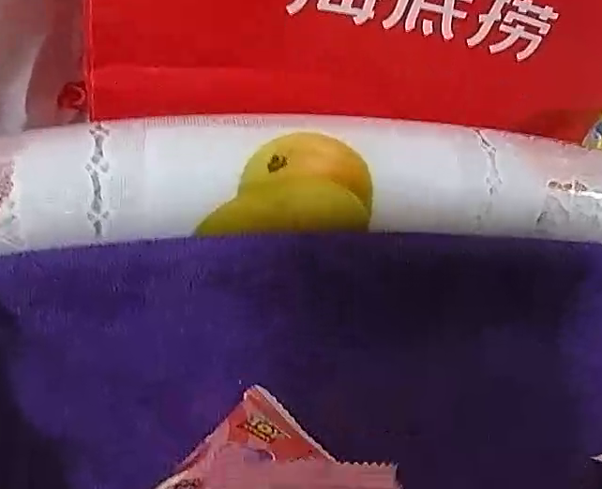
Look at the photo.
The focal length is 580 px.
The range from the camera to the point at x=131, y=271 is 16.3 cm.
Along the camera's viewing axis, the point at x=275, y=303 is 18.0 cm out.
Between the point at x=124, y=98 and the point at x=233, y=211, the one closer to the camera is the point at x=233, y=211.
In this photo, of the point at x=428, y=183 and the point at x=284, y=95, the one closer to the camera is the point at x=428, y=183.
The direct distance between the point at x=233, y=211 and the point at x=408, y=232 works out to 5.9 cm.
